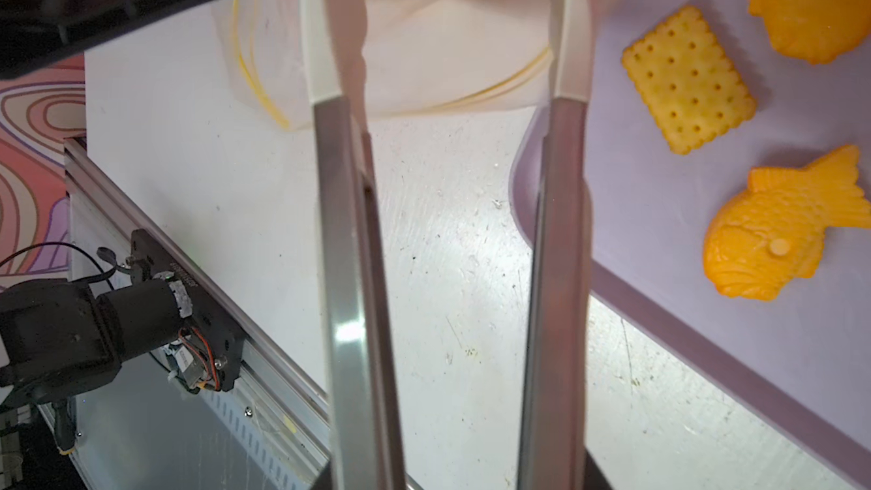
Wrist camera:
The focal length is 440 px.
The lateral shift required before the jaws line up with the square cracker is 0.09 m right.
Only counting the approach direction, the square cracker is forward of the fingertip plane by 0.12 m.
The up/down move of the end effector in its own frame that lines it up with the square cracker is 0.05 m up.
